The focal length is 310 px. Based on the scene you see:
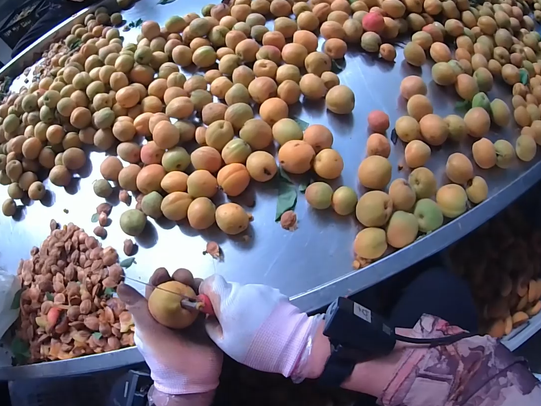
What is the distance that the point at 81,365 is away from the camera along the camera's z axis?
1.132 ft

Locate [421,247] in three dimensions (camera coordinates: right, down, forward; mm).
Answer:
(206, 56, 375)

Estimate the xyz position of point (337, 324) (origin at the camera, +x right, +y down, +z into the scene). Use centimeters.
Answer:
(6.2, 10.3, 24.9)

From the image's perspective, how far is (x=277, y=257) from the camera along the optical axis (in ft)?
1.469

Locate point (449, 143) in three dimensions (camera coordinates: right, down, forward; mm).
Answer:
(336, -107, 491)

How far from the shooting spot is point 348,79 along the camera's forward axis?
1.901ft

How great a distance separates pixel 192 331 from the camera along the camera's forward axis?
11.26 inches

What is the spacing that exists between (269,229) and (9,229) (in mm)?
606

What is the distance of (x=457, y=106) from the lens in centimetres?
52.0

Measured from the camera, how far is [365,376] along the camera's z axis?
0.824ft

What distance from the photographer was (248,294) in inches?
11.10

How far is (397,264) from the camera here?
0.368 metres

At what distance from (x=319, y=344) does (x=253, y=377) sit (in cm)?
26.8

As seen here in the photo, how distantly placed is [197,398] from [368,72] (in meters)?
0.631

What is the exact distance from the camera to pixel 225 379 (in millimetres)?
463

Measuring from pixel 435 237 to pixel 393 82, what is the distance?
1.103 feet
